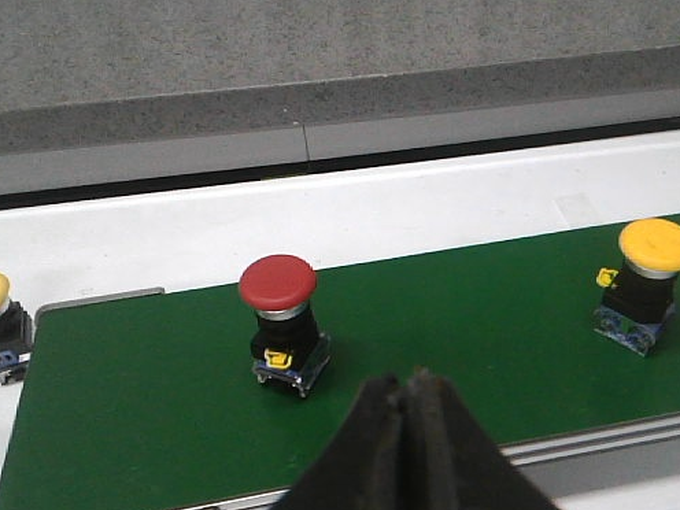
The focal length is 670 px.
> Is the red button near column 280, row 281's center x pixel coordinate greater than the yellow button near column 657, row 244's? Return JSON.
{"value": "no"}
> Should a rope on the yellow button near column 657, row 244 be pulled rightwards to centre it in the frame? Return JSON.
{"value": "no"}
